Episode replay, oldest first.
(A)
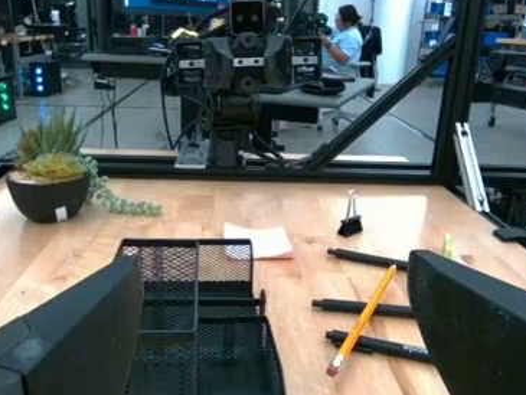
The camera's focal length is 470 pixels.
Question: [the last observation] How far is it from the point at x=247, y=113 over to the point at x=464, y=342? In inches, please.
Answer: 26.1

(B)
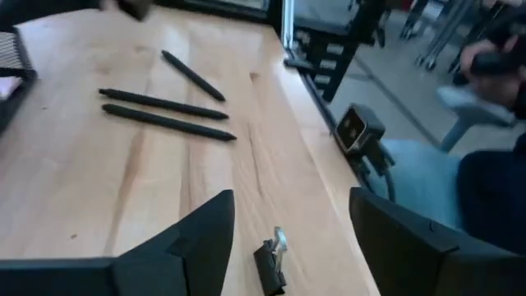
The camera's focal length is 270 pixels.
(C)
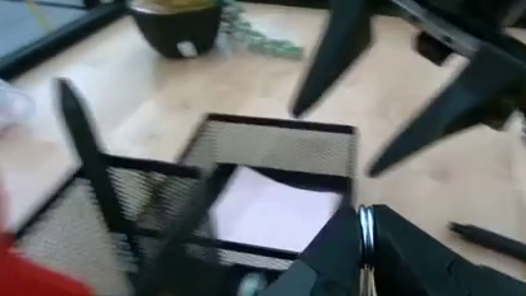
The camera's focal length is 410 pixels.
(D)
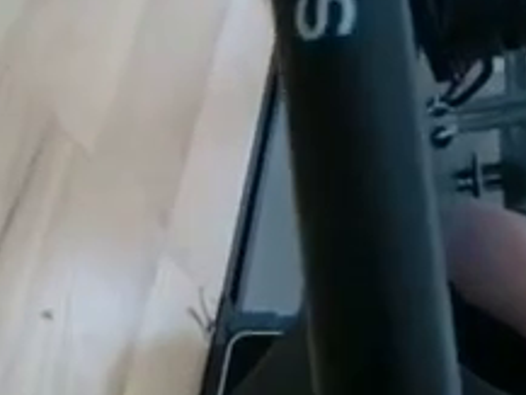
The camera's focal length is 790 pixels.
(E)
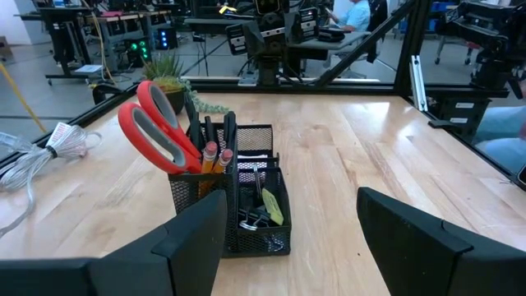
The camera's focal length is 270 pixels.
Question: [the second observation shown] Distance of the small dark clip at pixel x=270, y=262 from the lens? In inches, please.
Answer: 7.0

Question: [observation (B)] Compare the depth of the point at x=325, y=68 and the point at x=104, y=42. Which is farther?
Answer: point at x=325, y=68

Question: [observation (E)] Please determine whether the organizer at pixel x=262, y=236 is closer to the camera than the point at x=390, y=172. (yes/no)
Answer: Yes.

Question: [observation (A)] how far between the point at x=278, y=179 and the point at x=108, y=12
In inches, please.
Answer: 35.0

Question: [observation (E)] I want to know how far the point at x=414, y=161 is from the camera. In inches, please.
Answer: 16.2

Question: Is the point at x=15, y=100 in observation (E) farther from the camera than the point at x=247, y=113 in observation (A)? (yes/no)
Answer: Yes.

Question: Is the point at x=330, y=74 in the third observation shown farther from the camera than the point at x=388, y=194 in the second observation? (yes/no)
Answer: No.

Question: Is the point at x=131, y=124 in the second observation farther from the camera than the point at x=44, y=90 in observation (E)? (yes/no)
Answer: No.

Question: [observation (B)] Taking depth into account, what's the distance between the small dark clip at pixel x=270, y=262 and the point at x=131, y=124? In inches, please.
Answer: 7.6

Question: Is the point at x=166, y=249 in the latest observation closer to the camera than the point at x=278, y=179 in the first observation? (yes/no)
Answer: Yes.

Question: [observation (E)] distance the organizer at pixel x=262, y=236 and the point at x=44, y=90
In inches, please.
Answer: 173.8

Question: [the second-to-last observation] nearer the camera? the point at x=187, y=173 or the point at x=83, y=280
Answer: point at x=83, y=280

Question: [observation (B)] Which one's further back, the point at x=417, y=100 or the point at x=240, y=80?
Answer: point at x=417, y=100

